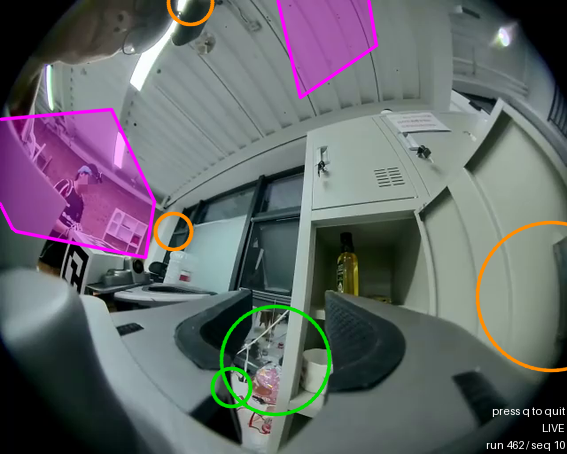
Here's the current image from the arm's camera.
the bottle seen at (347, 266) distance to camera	0.32 m
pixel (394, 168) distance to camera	0.28 m
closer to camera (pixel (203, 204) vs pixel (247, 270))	pixel (247, 270)
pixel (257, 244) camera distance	1.48 m
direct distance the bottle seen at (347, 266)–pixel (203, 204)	3.10 m
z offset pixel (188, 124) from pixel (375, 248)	0.81 m
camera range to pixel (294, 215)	1.31 m
